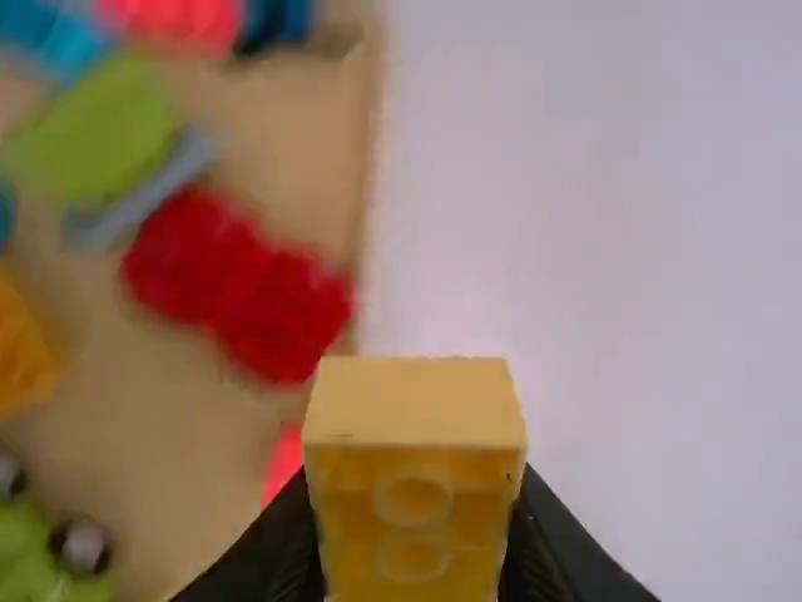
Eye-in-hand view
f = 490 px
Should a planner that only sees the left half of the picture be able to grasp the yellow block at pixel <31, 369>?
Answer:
yes
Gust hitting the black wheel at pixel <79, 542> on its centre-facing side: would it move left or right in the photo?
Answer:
left
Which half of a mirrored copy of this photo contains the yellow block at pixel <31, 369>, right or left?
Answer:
right
